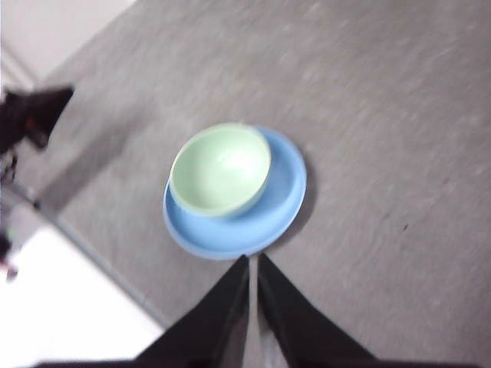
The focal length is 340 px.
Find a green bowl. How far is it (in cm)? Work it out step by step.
Location: (220, 169)
Edge pixels: (171, 169), (268, 169)
Apparent size = 268 - 171 = 97 px
True size ≈ 13.0 cm
Depth = focal length · true size / apparent size = 340 · 13.0 / 97 = 45.6 cm
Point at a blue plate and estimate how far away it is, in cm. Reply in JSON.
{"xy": [212, 238], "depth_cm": 45.2}
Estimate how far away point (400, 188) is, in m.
0.438
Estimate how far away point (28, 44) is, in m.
1.254
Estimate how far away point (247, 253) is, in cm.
42.4
